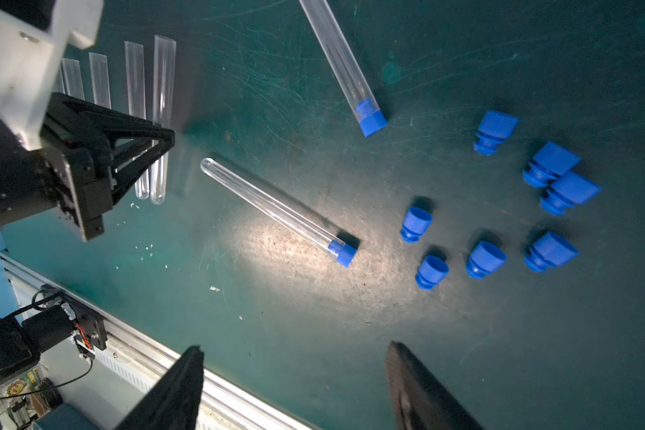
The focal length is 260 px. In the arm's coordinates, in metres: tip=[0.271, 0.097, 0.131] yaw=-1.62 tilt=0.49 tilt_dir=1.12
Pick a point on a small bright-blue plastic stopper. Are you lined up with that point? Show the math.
Small bright-blue plastic stopper: pixel (416, 222)
Spot straight below the gripper: (362, 242)
Offset right in the picture ~ 0.036 m
Offset up in the picture ~ 0.025 m
Picture right, in the arm's axes = (cos(yaw), sin(yaw)) = (cos(-1.62), sin(-1.62)) = (-0.049, -0.999)
Picture up, in the arm's axes = (-sin(yaw), cos(yaw)) = (0.999, -0.049)
Move = offset right * picture right + offset up * picture up = 0.036 * (-0.049, -0.999) + 0.025 * (0.999, -0.049) = (0.023, -0.037) m
Goal = tip + move = (0.271, 0.097) + (0.023, -0.037) = (0.294, 0.060) m
Length of the move = sqrt(0.023**2 + (-0.037)**2) = 0.044 m
Lined up (within 0.02 m)? 0.044 >= 0.02, so no
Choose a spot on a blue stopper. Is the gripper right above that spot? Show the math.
Blue stopper: pixel (485, 260)
Spot straight below the gripper: (362, 242)
Offset right in the picture ~ 0.077 m
Offset up in the picture ~ 0.008 m (measured parallel to the ground, though from here the point appears below the landing spot)
Picture right, in the arm's axes = (cos(yaw), sin(yaw)) = (cos(-1.62), sin(-1.62)) = (-0.049, -0.999)
Picture up, in the arm's axes = (-sin(yaw), cos(yaw)) = (0.999, -0.049)
Move = offset right * picture right + offset up * picture up = 0.077 * (-0.049, -0.999) + 0.008 * (0.999, -0.049) = (0.004, -0.077) m
Goal = tip + move = (0.271, 0.097) + (0.004, -0.077) = (0.275, 0.020) m
Length of the move = sqrt(0.004**2 + (-0.077)**2) = 0.077 m
Lined up (within 0.02 m)? 0.077 >= 0.02, so no
